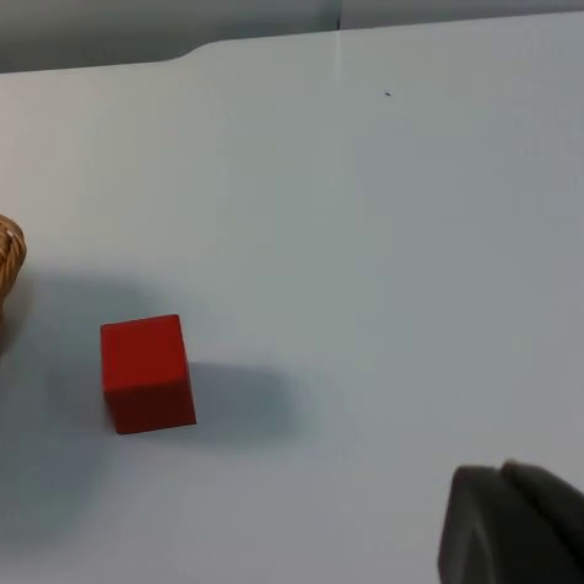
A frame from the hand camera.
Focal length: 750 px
The physical width of the cube at column 145, row 373 comes out to 0.049 meters.
The camera is separated from the cube at column 145, row 373 by 0.423 meters.
